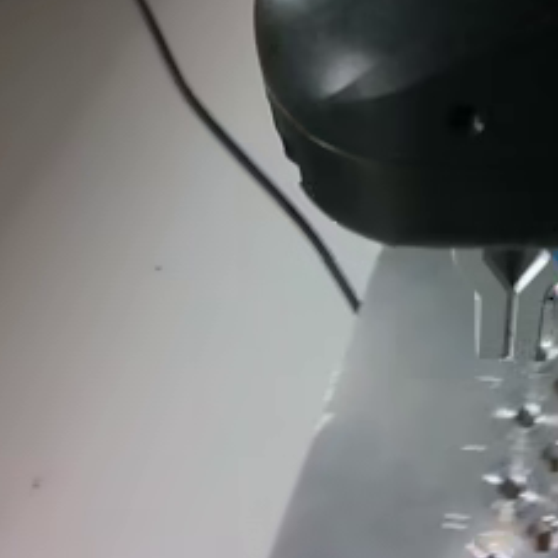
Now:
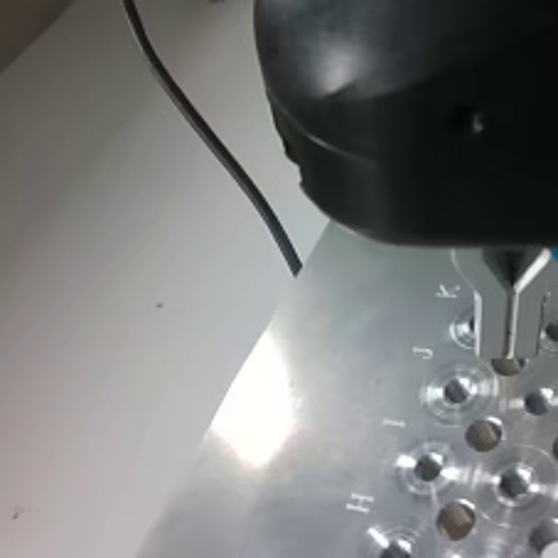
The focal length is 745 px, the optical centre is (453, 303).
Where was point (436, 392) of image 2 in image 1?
[508, 417]
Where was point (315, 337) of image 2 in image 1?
[389, 368]
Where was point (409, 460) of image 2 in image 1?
[493, 482]
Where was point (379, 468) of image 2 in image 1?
[467, 489]
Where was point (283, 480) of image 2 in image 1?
[382, 503]
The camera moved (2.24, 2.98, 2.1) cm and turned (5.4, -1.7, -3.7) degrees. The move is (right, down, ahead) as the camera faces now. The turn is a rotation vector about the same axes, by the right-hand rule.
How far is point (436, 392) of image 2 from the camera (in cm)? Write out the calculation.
Match in image 1: (508, 417)
Lens distortion: small
With the camera's turn undone = (508, 417) rotated by (-5.4, 1.7, 3.7) degrees = (522, 495)
Shift in y = 495 − 392 = 103 px
Pixels from centre = 495 − 303 = 192 px
Depth = (focal length × move down − pixels from centre × move ahead) ÷ shift = (745 × 2.98 − 192 × 2.1) ÷ 103 = (2220.1 − 403.2) ÷ 103 = 1816.9 ÷ 103 = 17.6 cm
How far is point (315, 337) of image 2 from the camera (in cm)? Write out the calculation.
Match in image 1: (389, 368)
Lens distortion: small
With the camera's turn undone = (389, 368) rotated by (-5.4, 1.7, 3.7) degrees = (404, 436)
Shift in y = 436 − 337 = 99 px
Pixels from centre = 436 − 303 = 133 px
Depth = (focal length × move down − pixels from centre × move ahead) ÷ shift = (745 × 2.98 − 133 × 2.1) ÷ 99 = (2220.1 − 279.3) ÷ 99 = 1940.8 ÷ 99 = 19.6 cm
